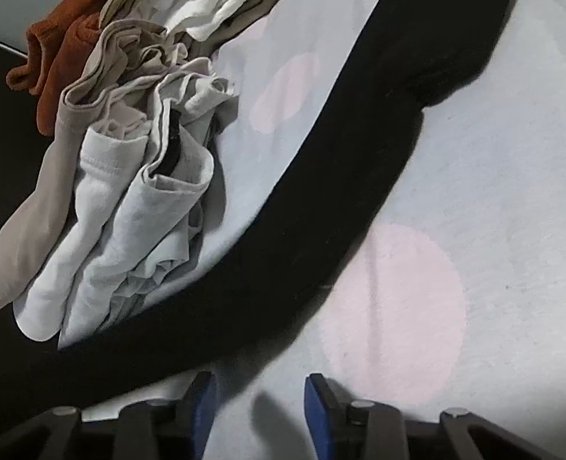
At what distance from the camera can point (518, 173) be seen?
13.5cm

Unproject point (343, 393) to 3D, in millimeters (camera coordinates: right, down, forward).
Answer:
(23, 61, 153)

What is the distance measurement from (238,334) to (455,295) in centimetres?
10.9

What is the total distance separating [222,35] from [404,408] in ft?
1.48

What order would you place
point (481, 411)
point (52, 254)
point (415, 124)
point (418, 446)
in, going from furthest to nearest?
1. point (52, 254)
2. point (415, 124)
3. point (481, 411)
4. point (418, 446)

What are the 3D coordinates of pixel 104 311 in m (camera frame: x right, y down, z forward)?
(-0.151, 0.066, 0.340)

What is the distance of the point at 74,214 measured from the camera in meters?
0.28

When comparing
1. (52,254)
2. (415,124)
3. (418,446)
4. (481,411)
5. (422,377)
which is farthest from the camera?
(52,254)

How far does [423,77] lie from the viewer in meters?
0.18

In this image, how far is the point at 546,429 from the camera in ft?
0.30

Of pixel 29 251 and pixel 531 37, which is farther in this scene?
pixel 29 251

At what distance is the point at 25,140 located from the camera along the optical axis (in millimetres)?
1566

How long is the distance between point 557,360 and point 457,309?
0.131 ft

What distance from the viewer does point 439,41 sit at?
0.18 meters

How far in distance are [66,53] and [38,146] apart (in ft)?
4.36

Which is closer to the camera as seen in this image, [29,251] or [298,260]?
[298,260]

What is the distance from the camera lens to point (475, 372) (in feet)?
0.39

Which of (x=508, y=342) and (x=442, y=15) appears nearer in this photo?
(x=508, y=342)

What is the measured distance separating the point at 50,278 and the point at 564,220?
0.34 metres

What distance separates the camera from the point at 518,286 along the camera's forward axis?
0.392 feet

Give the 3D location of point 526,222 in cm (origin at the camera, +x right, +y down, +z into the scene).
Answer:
(8.0, -0.4, 12.6)

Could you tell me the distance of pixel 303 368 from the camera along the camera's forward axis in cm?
17.4

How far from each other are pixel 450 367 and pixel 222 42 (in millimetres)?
460
